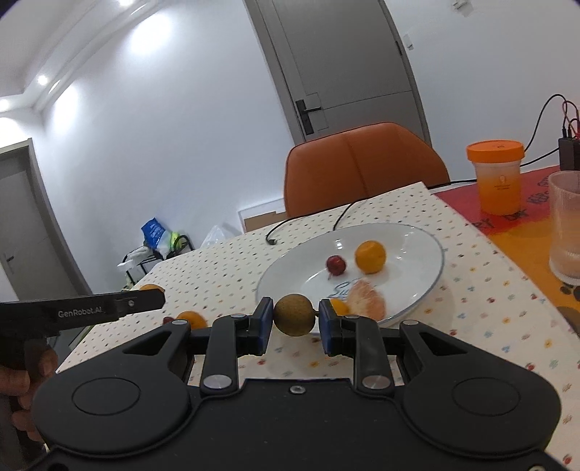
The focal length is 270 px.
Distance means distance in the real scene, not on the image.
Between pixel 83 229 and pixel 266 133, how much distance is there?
210.3cm

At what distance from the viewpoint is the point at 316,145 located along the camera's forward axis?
2.432ft

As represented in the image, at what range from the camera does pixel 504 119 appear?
73.2 cm

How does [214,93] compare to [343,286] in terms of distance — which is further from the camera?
[214,93]

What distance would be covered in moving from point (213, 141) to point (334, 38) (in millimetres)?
1077

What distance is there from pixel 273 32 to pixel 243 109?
0.585m

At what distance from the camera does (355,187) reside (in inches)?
29.42

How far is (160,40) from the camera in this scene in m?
1.422

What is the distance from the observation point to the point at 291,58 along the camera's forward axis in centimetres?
146.0

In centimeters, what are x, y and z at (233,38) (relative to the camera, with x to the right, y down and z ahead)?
(-43.3, -136.9, 142.5)

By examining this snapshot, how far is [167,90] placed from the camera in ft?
5.209

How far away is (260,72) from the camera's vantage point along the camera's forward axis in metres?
1.523

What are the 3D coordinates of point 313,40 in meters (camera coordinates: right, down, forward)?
(0.102, -1.286, 1.397)

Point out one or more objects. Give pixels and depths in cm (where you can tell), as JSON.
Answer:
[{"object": "brownish-green round fruit", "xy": [294, 314], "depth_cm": 12.3}, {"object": "dark red fruit", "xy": [168, 320]}, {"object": "small red fruit", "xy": [336, 265], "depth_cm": 33.1}]

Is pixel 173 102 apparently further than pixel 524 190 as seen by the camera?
Yes

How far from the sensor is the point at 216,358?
0.067 meters

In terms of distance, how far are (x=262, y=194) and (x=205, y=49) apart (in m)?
1.150

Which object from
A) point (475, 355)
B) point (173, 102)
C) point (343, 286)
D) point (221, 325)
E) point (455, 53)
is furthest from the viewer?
point (173, 102)
